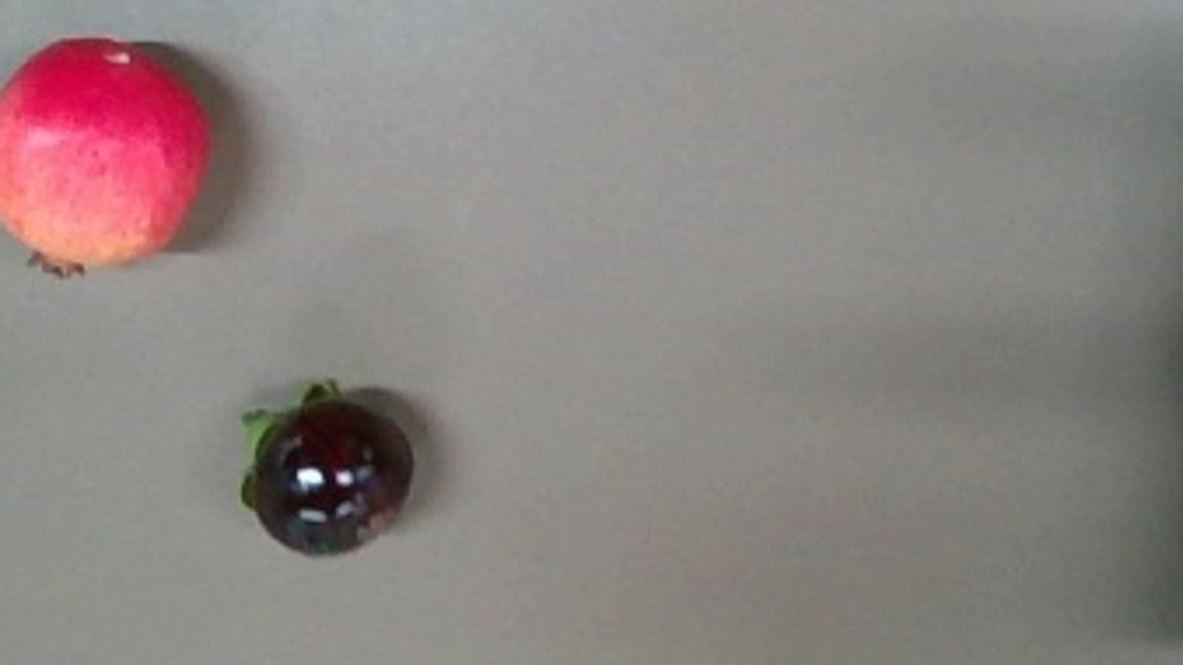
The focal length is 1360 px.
Say the depth of the plain red round fruit @ [92, 145].
A: 68.5 inches B: 17.9 inches C: 35.0 inches
B
teleop here, will the plain red round fruit @ [92, 145] fit between the pads at 2 inches open?
A: Yes B: No
B
depth from camera for the small dark round fruit @ [327, 463]
A: 19.6 inches B: 13.0 inches
A
How much is the width of the small dark round fruit @ [327, 463]?
A: 1.3 inches B: 2.5 inches
B
how far is it the plain red round fruit @ [92, 145] to the small dark round fruit @ [327, 463]
A: 2.9 inches B: 5.4 inches
B
